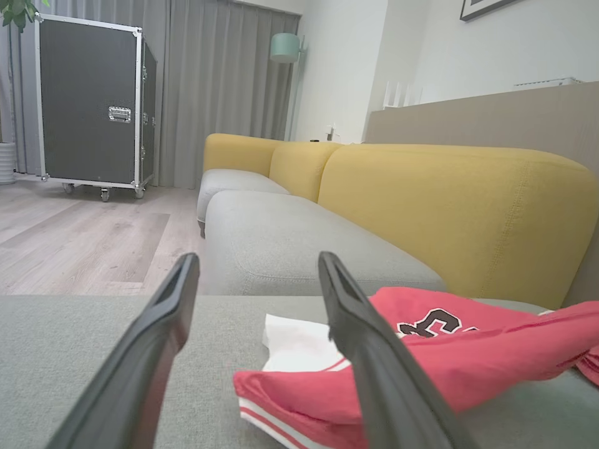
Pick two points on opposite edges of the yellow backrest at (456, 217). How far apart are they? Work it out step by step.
Physical span: about 40.3 cm
Edge pixels: (447, 284), (466, 146)
Span in pixels = sqrt((466 - 447)^2 + (284 - 146)^2) = 139 px
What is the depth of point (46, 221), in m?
1.81
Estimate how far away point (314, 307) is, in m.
0.46
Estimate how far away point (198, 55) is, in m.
3.24
